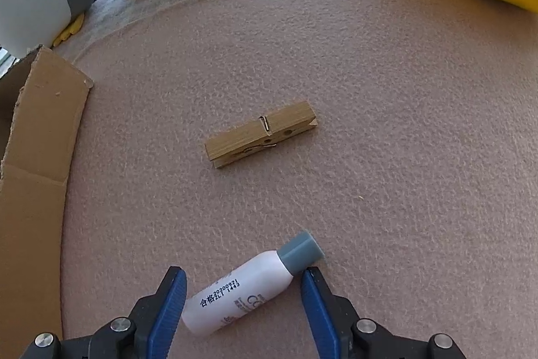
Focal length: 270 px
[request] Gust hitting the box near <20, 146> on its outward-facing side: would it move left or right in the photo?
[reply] right
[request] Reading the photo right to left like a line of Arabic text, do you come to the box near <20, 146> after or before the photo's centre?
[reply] after
